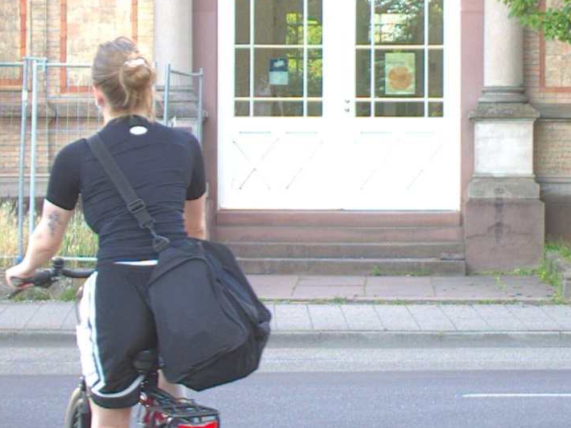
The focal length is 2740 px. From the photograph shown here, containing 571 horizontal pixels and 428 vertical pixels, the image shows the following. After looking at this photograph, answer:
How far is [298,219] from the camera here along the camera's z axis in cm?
2968

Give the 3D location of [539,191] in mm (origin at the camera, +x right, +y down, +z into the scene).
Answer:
(2691, -243, 28943)

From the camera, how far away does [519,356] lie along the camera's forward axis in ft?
68.7

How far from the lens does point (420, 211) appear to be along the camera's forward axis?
29680 millimetres

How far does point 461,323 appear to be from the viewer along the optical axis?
23.5 m

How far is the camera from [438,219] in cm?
2962

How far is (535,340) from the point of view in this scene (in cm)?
2289

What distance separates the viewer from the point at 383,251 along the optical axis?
28989 millimetres

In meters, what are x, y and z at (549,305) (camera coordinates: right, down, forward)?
(2.41, 0.83, 24.84)

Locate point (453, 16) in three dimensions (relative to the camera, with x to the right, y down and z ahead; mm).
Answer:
(1841, -2154, 29937)

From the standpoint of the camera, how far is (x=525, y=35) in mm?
29095

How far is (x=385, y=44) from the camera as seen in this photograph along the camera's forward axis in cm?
2993
